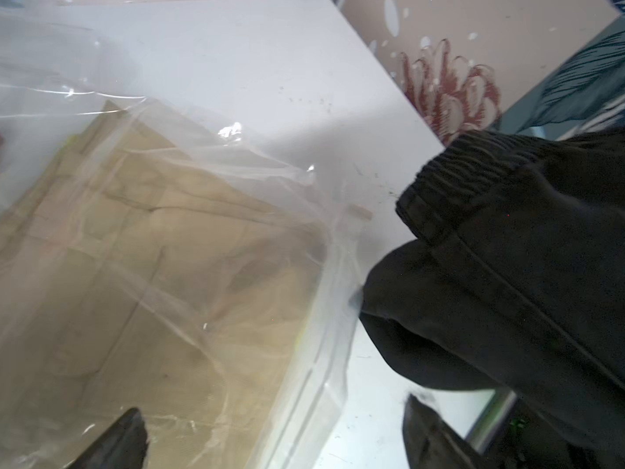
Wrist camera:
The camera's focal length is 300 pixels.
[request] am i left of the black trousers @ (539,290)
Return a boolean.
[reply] true
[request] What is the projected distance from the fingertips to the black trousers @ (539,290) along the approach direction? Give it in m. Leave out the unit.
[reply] 0.036
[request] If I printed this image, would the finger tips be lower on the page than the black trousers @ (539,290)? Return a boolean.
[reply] true
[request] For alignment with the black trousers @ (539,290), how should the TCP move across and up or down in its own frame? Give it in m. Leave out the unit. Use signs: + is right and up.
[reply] [0.105, 0.021]
